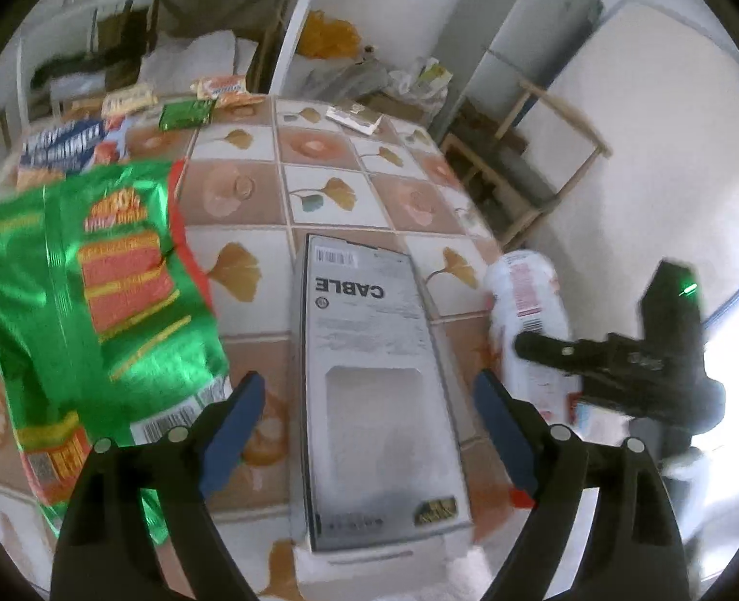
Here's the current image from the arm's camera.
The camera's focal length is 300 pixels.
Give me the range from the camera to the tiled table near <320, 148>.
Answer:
Approx. 314 mm.
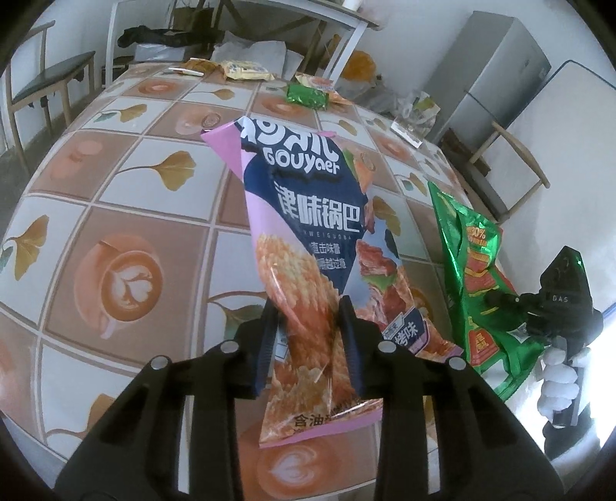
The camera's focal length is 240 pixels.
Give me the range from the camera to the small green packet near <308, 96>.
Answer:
Approx. 319 mm.
